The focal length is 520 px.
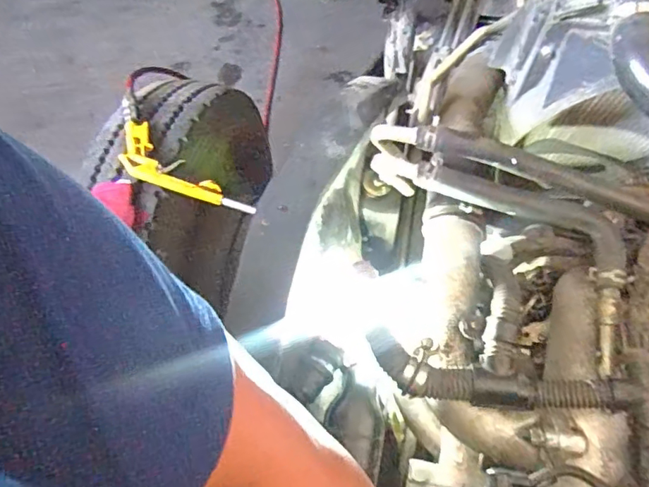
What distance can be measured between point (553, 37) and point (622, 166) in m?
0.231

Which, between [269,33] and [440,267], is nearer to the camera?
[440,267]

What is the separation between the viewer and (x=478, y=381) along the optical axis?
47.0cm

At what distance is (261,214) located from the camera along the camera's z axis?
593 millimetres

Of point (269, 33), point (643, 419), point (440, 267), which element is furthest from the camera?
point (269, 33)

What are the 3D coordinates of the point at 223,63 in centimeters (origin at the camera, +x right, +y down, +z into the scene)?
(-34.1, -61.2, 177.1)

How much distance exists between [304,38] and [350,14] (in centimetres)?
17.8

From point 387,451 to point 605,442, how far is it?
0.260 metres

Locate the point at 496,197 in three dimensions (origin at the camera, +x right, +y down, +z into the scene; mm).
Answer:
(174, -47, 526)

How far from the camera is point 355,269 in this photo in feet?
2.037

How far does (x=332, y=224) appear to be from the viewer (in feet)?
1.970

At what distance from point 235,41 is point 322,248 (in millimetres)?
1403

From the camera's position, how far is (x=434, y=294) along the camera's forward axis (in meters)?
0.619

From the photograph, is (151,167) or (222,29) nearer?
(151,167)

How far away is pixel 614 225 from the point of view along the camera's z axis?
0.641 m

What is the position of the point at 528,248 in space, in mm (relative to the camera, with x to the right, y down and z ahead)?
(249, 6, 637)

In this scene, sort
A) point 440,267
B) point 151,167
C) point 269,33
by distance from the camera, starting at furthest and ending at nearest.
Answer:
point 269,33, point 151,167, point 440,267

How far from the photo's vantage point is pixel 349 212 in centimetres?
61.8

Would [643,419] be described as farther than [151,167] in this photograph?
No

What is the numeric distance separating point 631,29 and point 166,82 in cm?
70.7

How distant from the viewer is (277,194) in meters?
0.599

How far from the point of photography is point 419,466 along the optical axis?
0.531m

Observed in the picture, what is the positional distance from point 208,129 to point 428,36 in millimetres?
583
